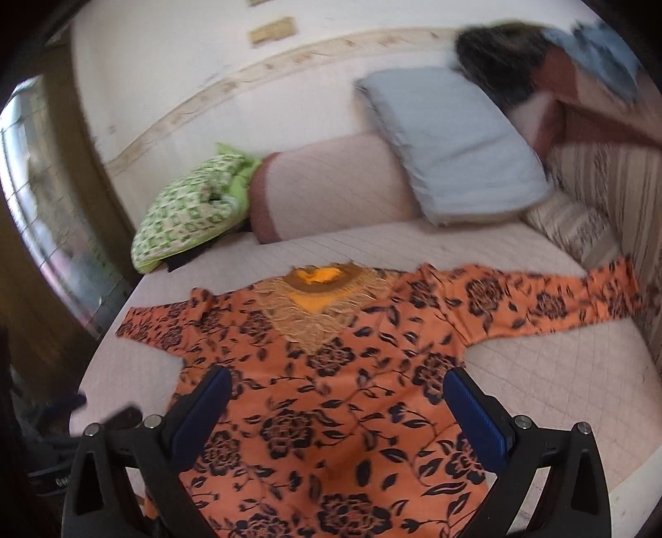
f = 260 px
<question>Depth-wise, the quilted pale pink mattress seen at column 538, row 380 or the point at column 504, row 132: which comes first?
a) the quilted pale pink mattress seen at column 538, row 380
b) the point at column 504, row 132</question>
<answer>a)</answer>
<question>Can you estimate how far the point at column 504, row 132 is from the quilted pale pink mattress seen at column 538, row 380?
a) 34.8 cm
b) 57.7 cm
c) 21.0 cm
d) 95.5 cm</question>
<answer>b)</answer>
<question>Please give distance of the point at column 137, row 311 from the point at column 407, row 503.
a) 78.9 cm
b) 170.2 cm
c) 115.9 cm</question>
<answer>a)</answer>
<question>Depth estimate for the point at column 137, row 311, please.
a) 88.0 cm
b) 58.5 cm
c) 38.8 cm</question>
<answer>b)</answer>
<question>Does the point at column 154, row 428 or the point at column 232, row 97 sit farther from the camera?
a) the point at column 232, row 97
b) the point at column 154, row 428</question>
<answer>a)</answer>
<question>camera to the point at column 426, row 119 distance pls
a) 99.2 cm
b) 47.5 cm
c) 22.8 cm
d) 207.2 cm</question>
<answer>b)</answer>
